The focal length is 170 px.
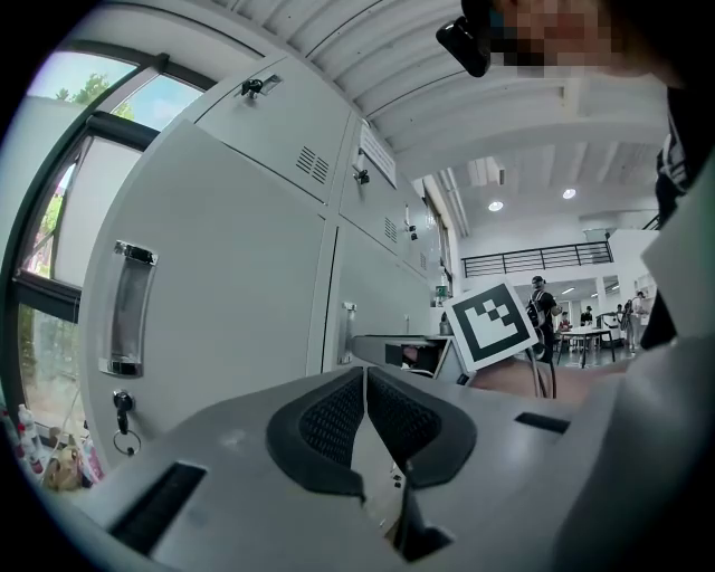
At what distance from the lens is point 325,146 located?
1.003ft

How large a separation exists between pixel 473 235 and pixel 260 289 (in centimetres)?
682.3

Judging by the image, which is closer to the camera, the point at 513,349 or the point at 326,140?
the point at 513,349

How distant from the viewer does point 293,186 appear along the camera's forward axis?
0.242 m

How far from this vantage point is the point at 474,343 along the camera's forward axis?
11.7 cm

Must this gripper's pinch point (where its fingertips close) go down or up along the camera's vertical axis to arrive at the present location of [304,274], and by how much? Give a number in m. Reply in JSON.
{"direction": "up", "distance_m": 0.071}

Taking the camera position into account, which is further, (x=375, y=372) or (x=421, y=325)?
(x=421, y=325)

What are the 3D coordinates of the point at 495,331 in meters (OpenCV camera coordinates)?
(0.108, 0.036, 0.112)

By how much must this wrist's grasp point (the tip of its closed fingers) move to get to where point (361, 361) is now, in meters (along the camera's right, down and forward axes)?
(-0.006, 0.102, 0.221)

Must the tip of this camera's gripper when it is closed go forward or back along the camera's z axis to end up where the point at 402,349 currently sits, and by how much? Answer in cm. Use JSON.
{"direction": "forward", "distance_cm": 5.5}

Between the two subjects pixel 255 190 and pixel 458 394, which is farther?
pixel 255 190

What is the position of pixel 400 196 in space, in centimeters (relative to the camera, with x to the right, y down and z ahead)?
(15.2, -34.3, 59.0)

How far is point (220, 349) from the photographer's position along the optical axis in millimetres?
145

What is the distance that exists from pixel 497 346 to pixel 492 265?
6575mm

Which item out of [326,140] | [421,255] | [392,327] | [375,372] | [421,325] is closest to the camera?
[375,372]

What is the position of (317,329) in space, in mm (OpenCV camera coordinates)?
(-68, 69, 262)

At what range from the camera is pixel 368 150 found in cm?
44.1

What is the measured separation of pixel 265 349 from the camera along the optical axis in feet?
0.607

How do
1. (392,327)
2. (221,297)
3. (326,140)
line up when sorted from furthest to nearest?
(392,327), (326,140), (221,297)

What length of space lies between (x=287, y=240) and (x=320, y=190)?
135mm

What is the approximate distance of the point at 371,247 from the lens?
40.2 cm

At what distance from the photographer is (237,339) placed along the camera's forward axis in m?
0.160

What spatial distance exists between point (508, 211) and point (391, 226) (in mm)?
6567

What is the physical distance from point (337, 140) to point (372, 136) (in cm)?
23.8

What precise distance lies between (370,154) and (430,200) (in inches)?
189.11

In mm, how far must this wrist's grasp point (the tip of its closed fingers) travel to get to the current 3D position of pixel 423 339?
70

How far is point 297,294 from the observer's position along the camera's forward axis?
237mm
